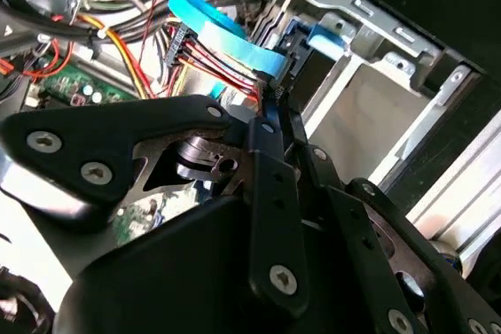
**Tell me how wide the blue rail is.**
My estimate is 1.1 centimetres.

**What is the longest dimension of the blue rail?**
1.9 centimetres or so.

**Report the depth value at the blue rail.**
It's 15.3 centimetres away.

